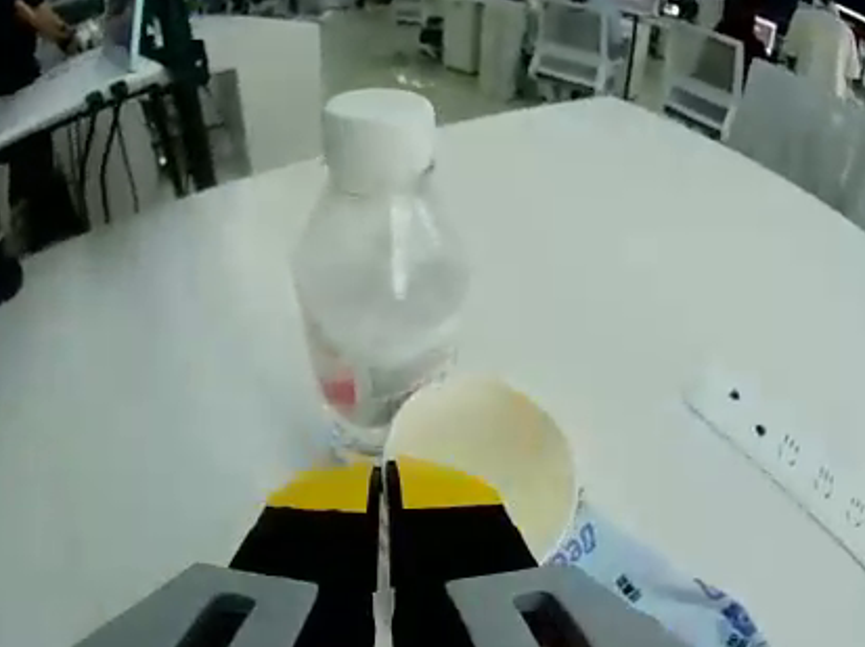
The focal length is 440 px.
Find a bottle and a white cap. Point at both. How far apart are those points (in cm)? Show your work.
Bottle: at (380, 264), depth ≈ 12.5 cm
White cap: at (375, 128), depth ≈ 10.9 cm
Gap in the image plane ≈ 3.5 cm
Depth gap = 12.5 − 10.9 = 1.6 cm
Straight-line distance = √(gap in the image plane² + depth gap²) = √(3.5² + 1.6²) = 3.8 cm
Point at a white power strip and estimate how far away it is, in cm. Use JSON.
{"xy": [723, 398], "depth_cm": 21.3}
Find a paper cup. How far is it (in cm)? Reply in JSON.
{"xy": [472, 426], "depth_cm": 13.9}
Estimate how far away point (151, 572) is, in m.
0.153
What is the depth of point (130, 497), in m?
0.185
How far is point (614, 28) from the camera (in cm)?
209.3
